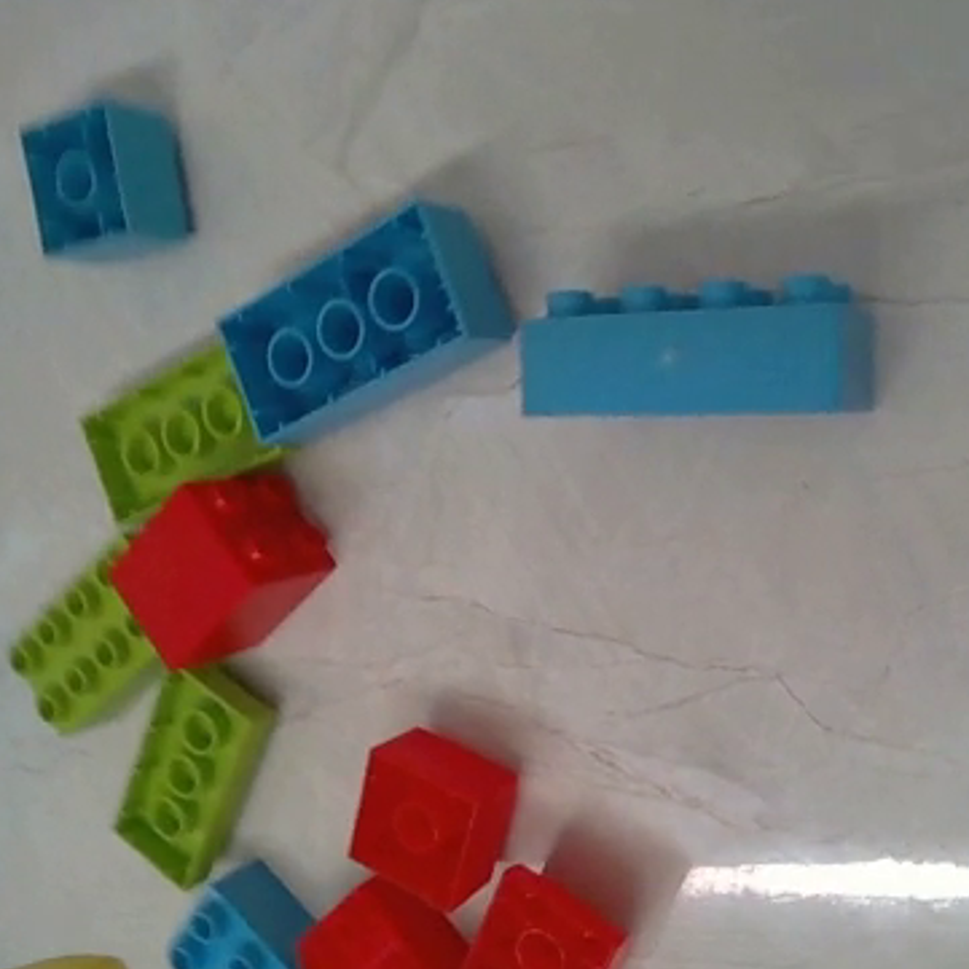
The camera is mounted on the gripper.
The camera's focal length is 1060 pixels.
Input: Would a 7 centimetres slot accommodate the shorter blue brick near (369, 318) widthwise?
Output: yes
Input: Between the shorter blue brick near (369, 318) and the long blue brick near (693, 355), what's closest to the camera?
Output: the long blue brick
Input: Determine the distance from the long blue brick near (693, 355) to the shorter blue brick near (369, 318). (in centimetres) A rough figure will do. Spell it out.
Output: eight centimetres
